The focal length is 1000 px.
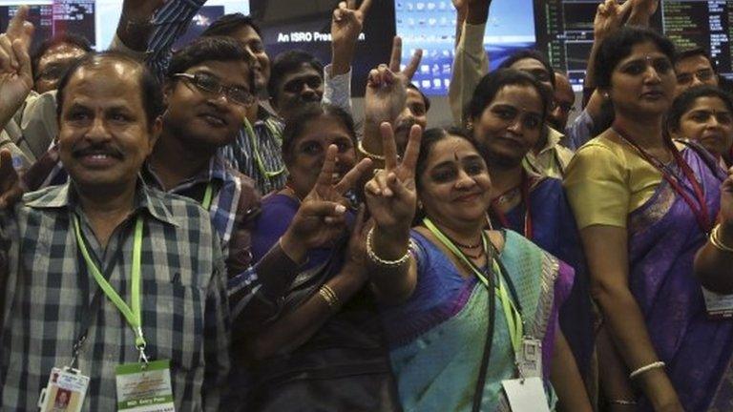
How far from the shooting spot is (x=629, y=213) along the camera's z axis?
256cm

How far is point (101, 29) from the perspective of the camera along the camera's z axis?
4.88 m

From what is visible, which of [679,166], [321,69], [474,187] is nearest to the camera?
[474,187]

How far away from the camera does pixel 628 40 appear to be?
8.92 feet

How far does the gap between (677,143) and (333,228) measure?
1232 millimetres

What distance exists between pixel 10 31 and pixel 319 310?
0.84m

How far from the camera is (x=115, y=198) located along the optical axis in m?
1.97

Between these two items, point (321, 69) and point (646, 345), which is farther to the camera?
point (321, 69)

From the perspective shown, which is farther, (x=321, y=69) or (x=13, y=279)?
(x=321, y=69)

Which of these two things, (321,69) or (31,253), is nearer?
(31,253)

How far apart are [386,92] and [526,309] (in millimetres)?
642

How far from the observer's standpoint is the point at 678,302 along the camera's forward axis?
99.2 inches

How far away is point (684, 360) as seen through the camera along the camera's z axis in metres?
2.50

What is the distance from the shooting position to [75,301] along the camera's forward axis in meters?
1.85

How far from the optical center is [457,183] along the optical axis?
2223 mm

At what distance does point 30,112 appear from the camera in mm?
2668

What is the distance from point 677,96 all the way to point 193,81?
67.6 inches

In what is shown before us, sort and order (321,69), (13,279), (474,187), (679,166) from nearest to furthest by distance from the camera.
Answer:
(13,279), (474,187), (679,166), (321,69)

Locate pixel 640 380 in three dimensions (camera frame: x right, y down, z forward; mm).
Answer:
(673, 427, 2443)

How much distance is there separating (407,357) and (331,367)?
161mm

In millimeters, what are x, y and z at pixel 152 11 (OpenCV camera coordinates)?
(-518, -469, 2408)

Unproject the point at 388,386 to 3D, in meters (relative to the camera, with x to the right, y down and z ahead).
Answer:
(0.05, 0.38, 2.11)

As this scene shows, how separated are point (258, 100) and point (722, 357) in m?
1.52
